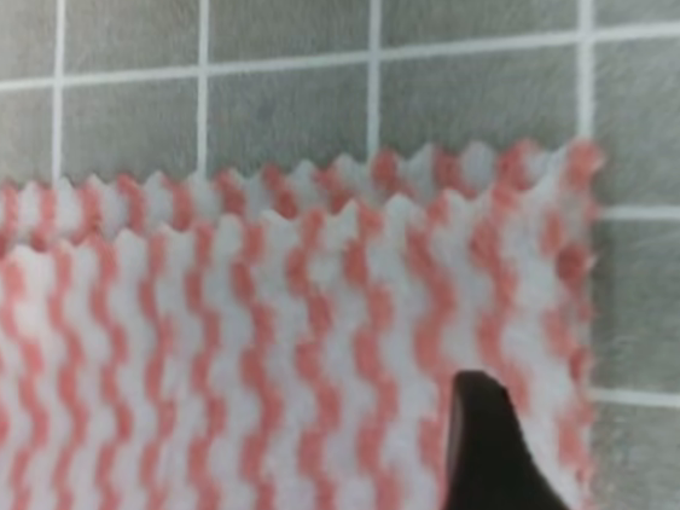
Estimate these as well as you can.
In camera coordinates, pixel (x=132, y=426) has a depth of twenty centimetres.
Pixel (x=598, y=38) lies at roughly sixteen centimetres from the camera.
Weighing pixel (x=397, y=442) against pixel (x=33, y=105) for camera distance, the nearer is pixel (x=397, y=442).
